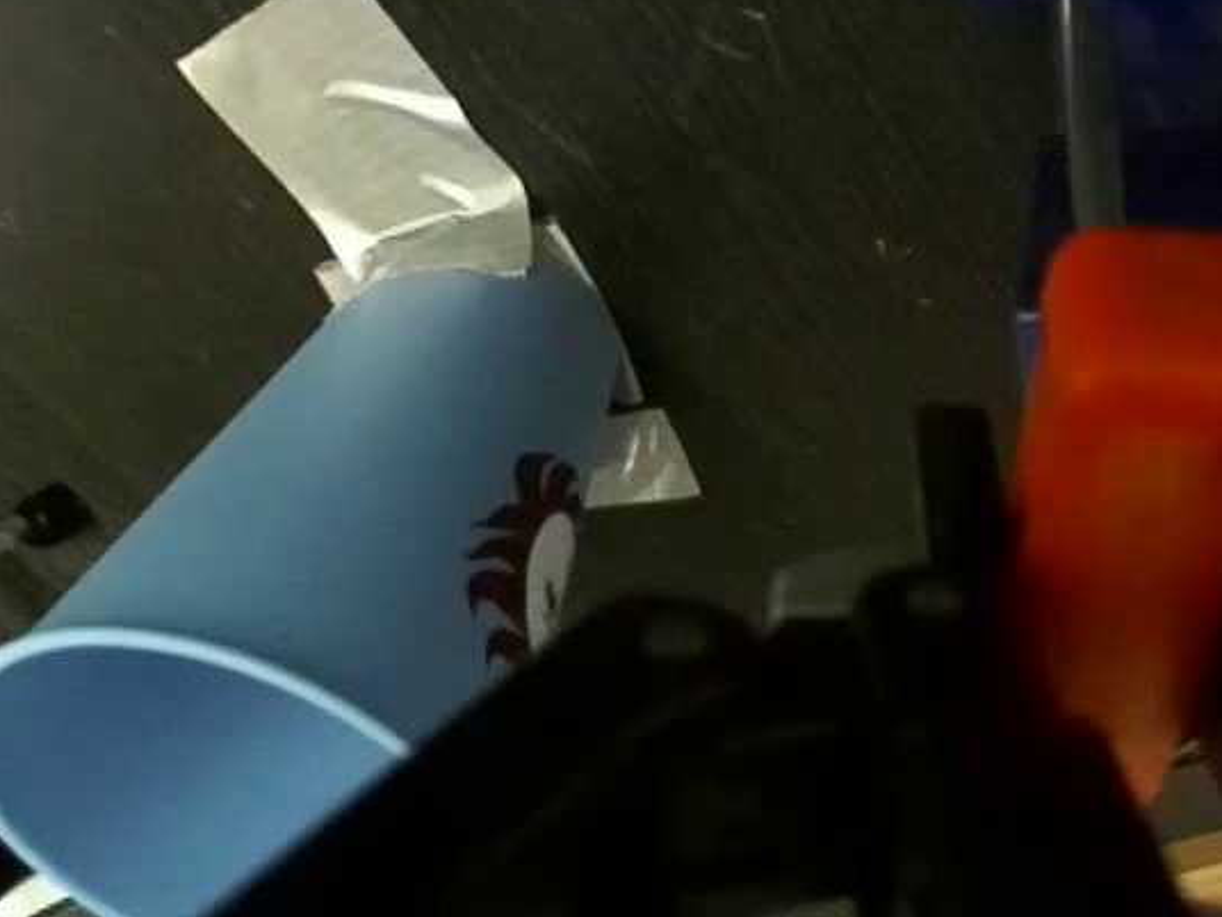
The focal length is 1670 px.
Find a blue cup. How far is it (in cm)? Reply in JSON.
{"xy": [327, 585], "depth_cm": 26.8}
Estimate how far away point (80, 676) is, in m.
0.302
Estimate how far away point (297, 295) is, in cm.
40.5
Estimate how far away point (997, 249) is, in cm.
36.2
